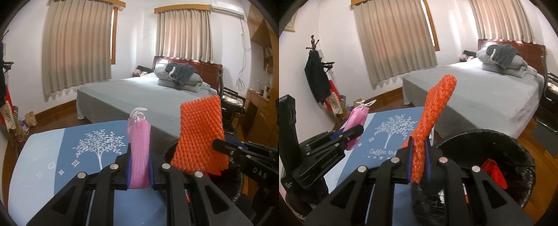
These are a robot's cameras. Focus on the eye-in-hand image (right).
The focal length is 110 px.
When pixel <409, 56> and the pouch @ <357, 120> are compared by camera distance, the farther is pixel <409, 56>.
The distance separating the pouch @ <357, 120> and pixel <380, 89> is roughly 2.19 meters.
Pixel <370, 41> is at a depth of 1.56 meters.
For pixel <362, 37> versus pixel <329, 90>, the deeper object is pixel <362, 37>.
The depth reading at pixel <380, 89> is 2.16 meters.
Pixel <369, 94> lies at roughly 2.12 meters from the camera.
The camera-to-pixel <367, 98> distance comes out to 2.13 meters.
